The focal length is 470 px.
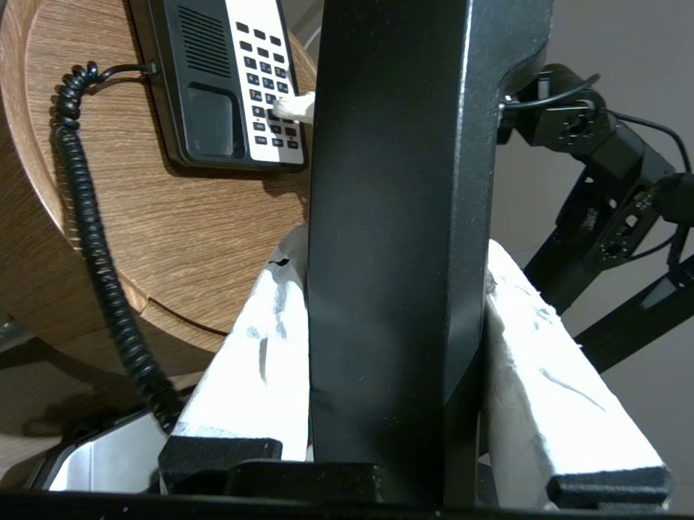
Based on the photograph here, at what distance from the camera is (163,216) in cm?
36.4

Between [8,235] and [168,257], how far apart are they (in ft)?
0.35

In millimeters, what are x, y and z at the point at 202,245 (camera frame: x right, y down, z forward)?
(-121, -12, 387)

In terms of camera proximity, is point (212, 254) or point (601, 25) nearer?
point (212, 254)

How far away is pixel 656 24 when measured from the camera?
81.5 centimetres

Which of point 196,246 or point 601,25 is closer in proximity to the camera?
point 196,246

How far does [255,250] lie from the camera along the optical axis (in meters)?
0.44

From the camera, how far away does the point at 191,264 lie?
1.227 ft

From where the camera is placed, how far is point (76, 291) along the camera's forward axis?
1.067ft

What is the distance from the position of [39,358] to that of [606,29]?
3.804 feet

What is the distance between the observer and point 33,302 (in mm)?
358

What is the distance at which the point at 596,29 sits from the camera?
85.7 centimetres

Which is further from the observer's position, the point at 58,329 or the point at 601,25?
the point at 601,25

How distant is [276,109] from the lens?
44.1 cm

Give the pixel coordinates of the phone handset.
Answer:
(393, 181)

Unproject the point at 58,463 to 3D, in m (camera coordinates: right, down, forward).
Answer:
(-0.348, 0.245, 0.548)

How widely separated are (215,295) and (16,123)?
18.0 cm

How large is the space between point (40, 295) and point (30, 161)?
11.0 centimetres
